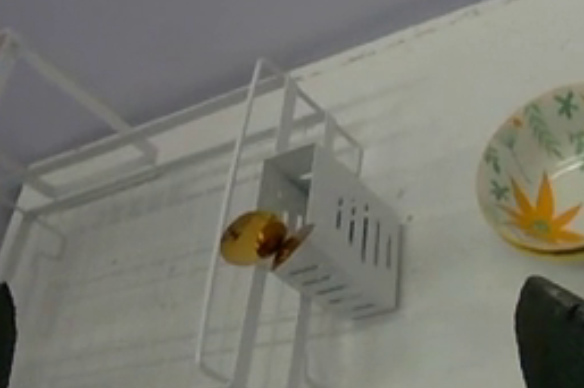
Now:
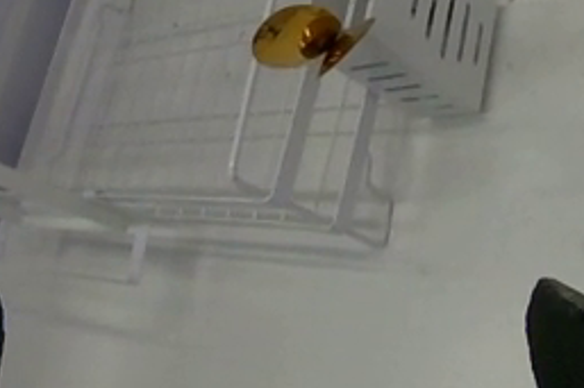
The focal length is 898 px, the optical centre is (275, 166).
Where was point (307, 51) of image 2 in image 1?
[261, 251]
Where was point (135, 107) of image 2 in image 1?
[72, 342]
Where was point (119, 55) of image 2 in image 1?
[53, 298]
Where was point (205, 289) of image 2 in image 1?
out of view
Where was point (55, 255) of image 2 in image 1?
out of view
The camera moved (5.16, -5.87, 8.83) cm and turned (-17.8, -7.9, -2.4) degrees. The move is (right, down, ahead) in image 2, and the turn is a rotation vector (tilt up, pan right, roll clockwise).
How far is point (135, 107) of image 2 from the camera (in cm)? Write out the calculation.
In image 1: (72, 342)
Lens distortion: small
With the camera's turn undone = (72, 342) rotated by (17.8, 7.9, 2.4) degrees = (200, 53)
Disparity in x = 200 − 135 = 65 px
Pixels from centre = 200 − 275 = -75 px
Depth = (focal length × move right − pixels from centre × move ahead) / disparity = (898 × 5.16 − (-75) × 8.83) / 65 = (4633.68 − (-662.25)) / 65 = 5295.93 / 65 = 81.5 cm
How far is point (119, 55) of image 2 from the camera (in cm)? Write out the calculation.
In image 1: (53, 298)
Lens distortion: small
With the camera's turn undone = (53, 298) rotated by (17.8, 7.9, 2.4) degrees = (182, 10)
Disparity in x = 182 − 119 = 63 px
Pixels from centre = 182 − 275 = -93 px
Depth = (focal length × move right − pixels from centre × move ahead) / disparity = (898 × 5.16 − (-93) × 8.83) / 63 = (4633.68 − (-821.19)) / 63 = 5454.87 / 63 = 86.6 cm
